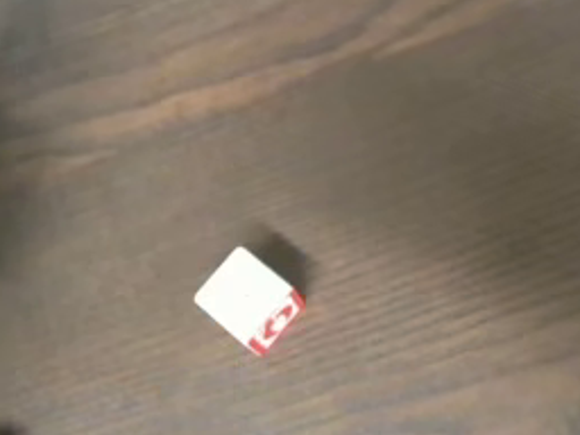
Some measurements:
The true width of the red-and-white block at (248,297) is 3.8 centimetres.
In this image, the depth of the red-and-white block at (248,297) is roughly 30.0 centimetres.
